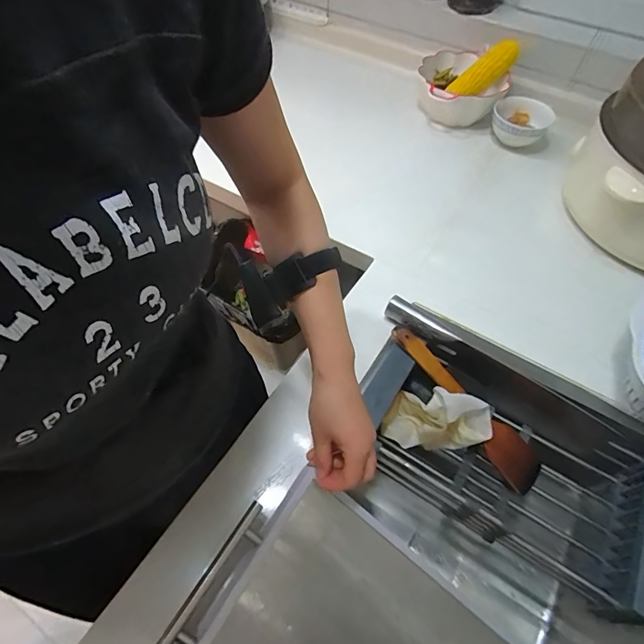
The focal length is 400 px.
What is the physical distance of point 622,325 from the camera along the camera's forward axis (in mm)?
686

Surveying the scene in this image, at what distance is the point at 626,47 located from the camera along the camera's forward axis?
28.44 inches

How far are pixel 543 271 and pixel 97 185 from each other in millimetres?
781

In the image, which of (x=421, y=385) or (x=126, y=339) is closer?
(x=126, y=339)

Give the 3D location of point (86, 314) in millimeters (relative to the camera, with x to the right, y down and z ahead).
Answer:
(-115, -3, 197)

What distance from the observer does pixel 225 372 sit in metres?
0.415

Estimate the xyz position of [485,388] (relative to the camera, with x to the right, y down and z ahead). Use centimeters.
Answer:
(24.7, 10.1, 61.1)

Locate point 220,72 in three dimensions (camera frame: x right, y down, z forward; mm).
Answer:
(-58, -141, 228)

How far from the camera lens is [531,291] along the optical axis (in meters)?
0.795

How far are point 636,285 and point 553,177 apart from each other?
232 mm

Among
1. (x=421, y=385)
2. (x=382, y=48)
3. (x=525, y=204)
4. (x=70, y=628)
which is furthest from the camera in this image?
(x=70, y=628)

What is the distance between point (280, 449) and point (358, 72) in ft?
2.928

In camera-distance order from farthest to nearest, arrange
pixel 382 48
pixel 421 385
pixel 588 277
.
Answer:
pixel 382 48 > pixel 588 277 > pixel 421 385

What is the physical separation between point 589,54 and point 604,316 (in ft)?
1.694

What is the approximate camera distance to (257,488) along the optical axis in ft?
1.555

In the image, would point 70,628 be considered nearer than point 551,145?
No

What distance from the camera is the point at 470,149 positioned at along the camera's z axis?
2.760ft

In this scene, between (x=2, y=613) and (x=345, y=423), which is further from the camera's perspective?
(x=2, y=613)

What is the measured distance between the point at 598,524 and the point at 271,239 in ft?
1.769

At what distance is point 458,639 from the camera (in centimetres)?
52.7

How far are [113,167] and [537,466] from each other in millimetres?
580

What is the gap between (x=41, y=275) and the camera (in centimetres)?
17.9

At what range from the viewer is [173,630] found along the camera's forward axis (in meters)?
0.357
